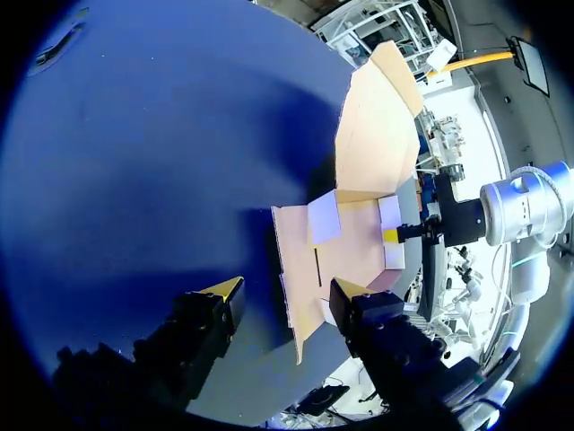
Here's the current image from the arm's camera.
farther from lens, the spot at pixel (291, 113) or the spot at pixel (134, 171): spot at pixel (291, 113)
farther from lens, the spot at pixel (308, 233) or the spot at pixel (213, 167): spot at pixel (308, 233)
farther from lens, the spot at pixel (348, 60) or the spot at pixel (195, 129): spot at pixel (348, 60)
sensor-to-spot at pixel (289, 245) distance (centimetres): 17
3D dist the spot at pixel (134, 171) to the spot at pixel (348, 60) (centimetres): 317
true distance the spot at pixel (308, 233) to the spot at pixel (195, 129) (centimetres): 14
